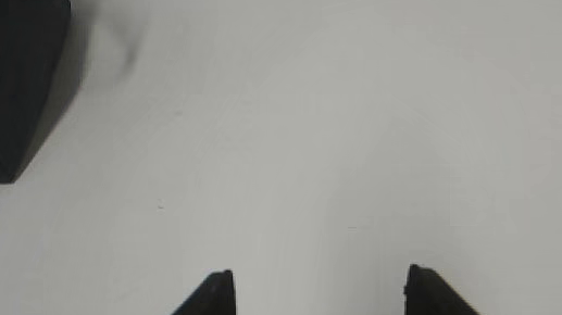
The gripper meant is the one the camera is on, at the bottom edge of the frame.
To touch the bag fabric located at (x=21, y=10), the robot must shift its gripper 23.7 centimeters to the left, 3.0 centimeters up and 37.2 centimeters forward.
